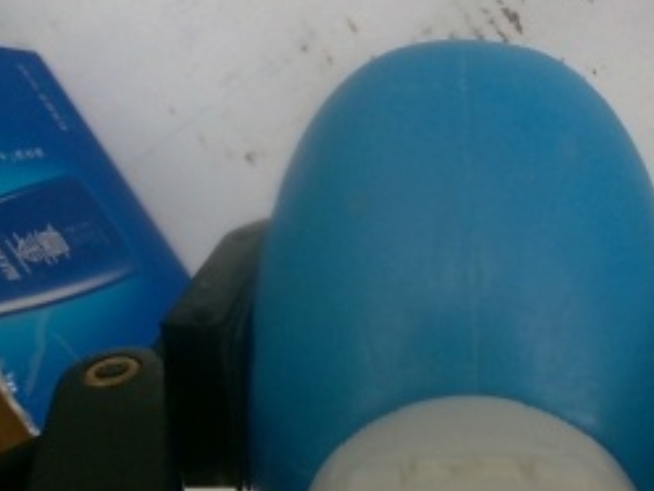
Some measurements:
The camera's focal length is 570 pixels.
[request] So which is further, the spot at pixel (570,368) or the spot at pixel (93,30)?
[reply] the spot at pixel (93,30)
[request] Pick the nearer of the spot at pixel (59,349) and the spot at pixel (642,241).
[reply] the spot at pixel (642,241)
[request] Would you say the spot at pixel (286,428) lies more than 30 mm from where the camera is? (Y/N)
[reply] Y
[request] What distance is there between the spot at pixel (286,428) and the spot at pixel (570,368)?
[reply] 35 mm
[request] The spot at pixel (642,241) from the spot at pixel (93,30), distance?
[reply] 375 mm
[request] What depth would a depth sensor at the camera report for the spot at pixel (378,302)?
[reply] 70 mm
